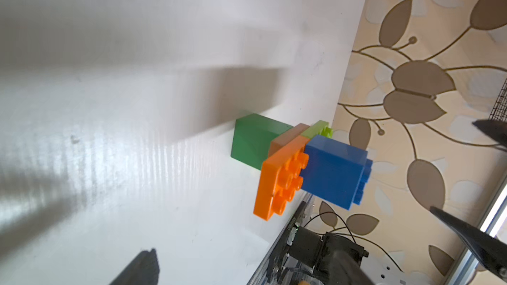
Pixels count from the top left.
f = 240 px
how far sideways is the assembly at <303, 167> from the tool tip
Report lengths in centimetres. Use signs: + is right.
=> +3.8
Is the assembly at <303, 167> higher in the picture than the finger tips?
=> yes
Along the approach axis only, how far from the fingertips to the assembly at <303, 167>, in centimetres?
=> 6.5
